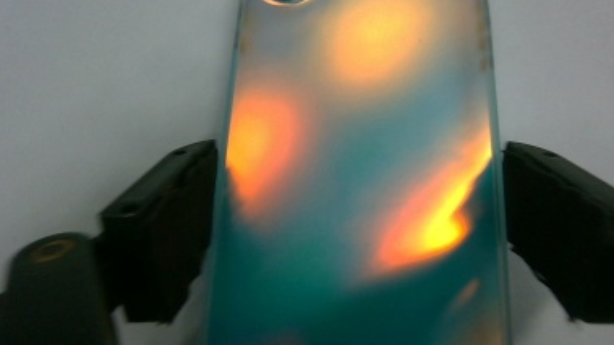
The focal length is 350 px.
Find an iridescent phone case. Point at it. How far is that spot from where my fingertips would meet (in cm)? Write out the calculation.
Where the fingertips would meet: pixel (355, 174), depth ≈ 11.4 cm
Iridescent phone case: pixel (360, 243), depth ≈ 8.0 cm
Forward = object depth - fingertip depth = 8.0 - 11.4 = -3.4 cm
Right of the fingertips ≈ -0.2 cm
Down from the fingertips ≈ 1.4 cm
Distance = √(forward² + right² + down²) = √((-3.4)² + (-0.2)² + 1.4²) = 3.7 cm
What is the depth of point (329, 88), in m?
0.090
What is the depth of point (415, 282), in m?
0.078
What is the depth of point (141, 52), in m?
0.113
